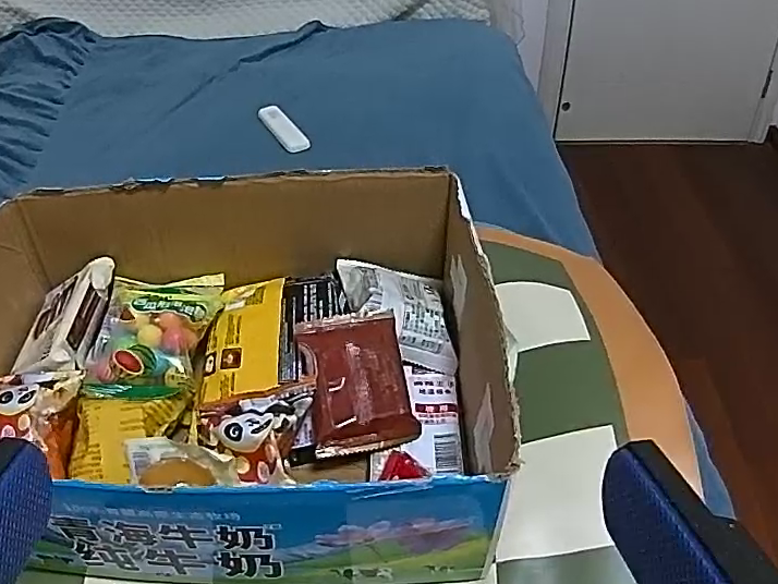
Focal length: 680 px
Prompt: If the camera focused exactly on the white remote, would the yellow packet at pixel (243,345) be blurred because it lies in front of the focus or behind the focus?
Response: in front of the focus

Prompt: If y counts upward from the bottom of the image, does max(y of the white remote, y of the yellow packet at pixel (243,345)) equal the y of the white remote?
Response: yes

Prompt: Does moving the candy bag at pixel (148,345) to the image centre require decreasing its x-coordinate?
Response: no

